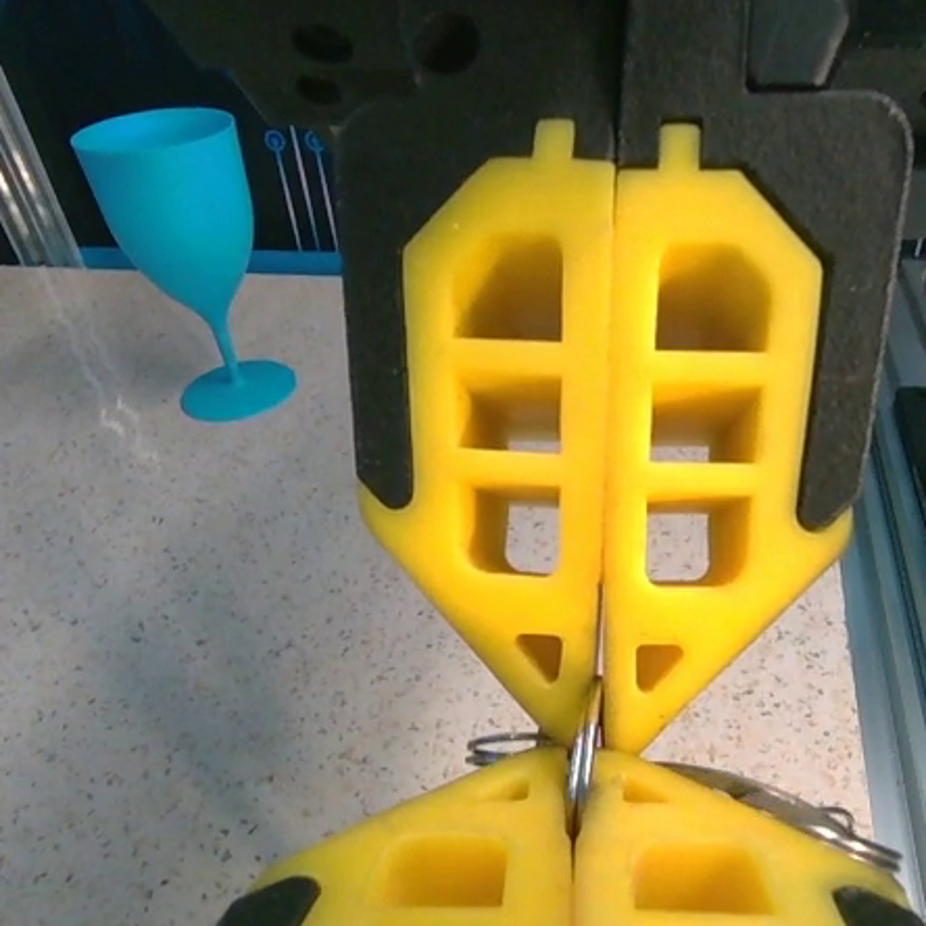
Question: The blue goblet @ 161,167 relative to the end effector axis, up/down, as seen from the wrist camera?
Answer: Up 3.7 cm

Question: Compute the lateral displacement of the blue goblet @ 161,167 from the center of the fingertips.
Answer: Left 21.2 cm

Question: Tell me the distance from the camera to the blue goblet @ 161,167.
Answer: 40.8 cm

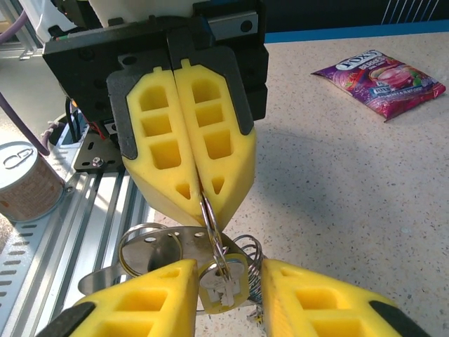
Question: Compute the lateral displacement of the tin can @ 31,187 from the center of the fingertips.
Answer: Left 21.5 cm

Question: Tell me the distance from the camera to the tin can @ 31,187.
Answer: 29.9 cm

